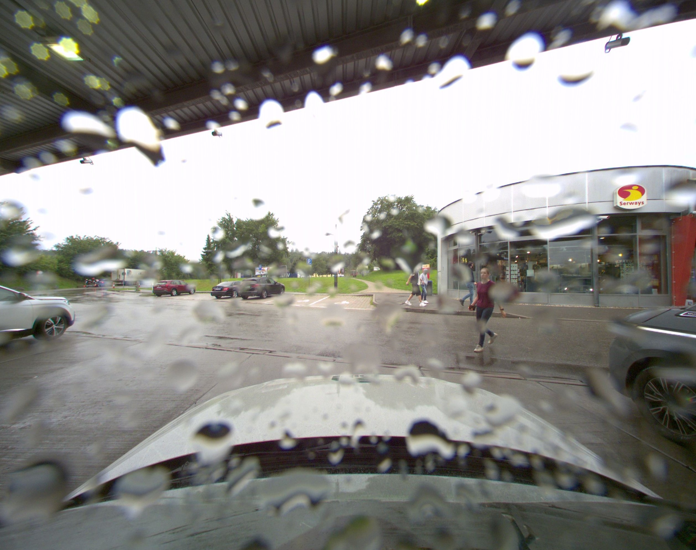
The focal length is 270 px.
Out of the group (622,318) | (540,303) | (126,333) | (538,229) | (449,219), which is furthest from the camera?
(449,219)

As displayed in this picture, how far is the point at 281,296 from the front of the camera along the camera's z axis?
22966mm

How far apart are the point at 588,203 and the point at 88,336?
56.8ft

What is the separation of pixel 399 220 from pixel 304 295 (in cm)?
2439

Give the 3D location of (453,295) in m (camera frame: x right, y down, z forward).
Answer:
(6.24, 1.20, 15.90)

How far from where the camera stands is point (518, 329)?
726cm

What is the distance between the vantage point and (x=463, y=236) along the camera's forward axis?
51.9ft

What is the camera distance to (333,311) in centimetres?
1162

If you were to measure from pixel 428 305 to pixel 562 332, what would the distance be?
537cm

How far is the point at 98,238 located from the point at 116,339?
73.1 metres

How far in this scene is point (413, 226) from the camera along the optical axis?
40438 millimetres

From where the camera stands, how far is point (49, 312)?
6695 millimetres

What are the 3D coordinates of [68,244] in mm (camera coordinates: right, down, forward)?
(-59547, -6372, 57584)

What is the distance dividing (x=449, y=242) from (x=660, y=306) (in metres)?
14.8

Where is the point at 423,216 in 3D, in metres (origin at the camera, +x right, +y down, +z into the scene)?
(11.83, -9.00, 41.97)

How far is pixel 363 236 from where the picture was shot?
44.6 metres

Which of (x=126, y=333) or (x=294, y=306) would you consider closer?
(x=126, y=333)

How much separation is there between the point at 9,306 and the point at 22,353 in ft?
3.56

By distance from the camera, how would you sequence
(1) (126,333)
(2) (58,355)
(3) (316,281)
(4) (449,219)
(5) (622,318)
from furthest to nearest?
(3) (316,281) → (4) (449,219) → (1) (126,333) → (2) (58,355) → (5) (622,318)

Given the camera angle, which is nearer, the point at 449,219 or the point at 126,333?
the point at 126,333

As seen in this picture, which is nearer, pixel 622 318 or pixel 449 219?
pixel 622 318

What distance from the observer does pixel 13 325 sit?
234 inches

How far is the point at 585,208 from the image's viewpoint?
1067 centimetres
